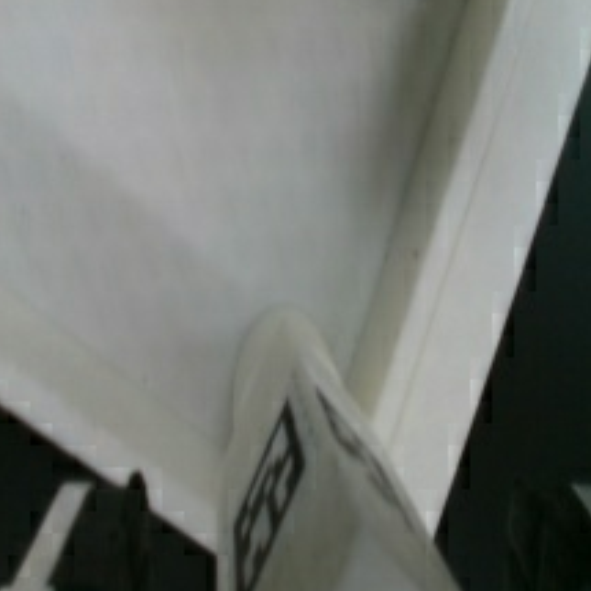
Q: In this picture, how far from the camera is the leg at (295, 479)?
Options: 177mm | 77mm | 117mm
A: 77mm
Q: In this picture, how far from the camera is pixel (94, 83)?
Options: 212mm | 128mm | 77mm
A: 128mm
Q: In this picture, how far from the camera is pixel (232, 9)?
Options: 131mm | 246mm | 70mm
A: 131mm
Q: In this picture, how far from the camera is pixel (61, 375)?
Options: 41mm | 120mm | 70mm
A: 120mm
